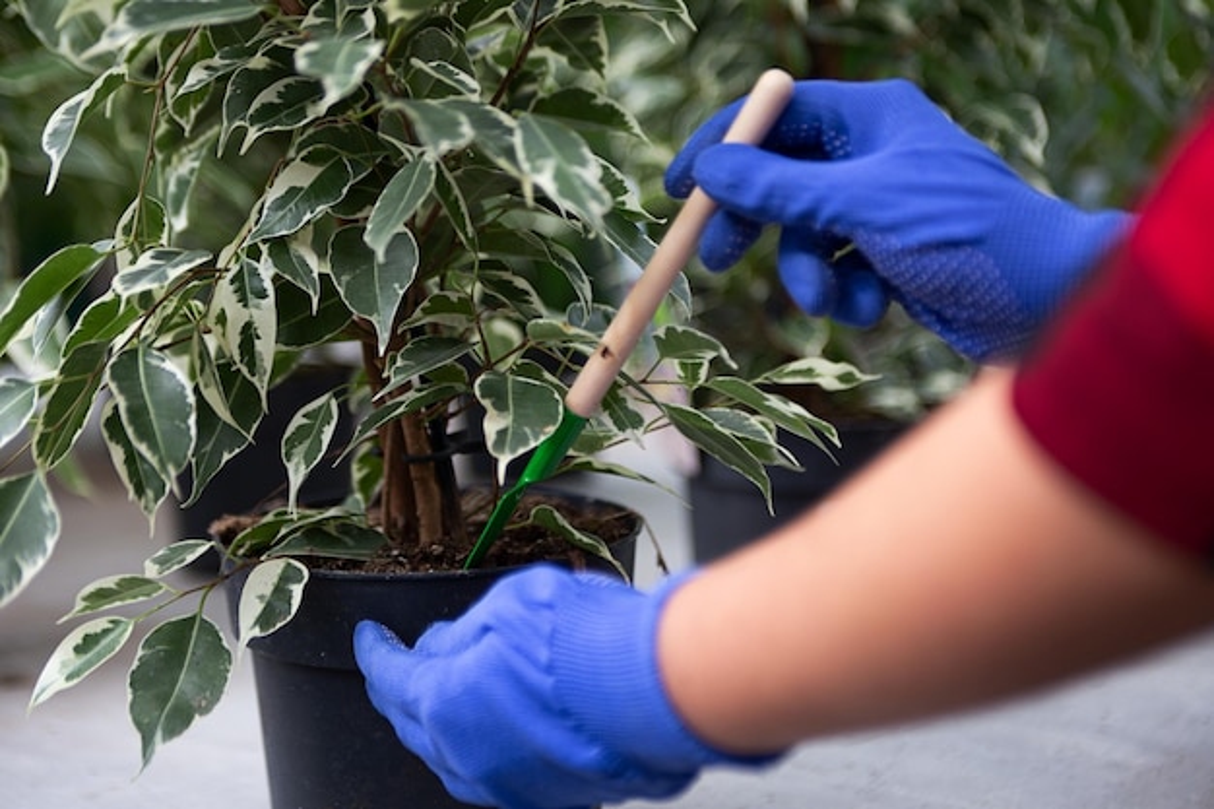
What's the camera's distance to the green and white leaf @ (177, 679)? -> about 93.8cm
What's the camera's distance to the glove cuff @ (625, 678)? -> about 71.3cm
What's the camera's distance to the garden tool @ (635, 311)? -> about 88.1cm
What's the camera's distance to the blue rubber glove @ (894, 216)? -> about 86.6cm
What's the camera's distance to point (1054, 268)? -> about 87.1cm
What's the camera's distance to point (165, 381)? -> about 91.2cm
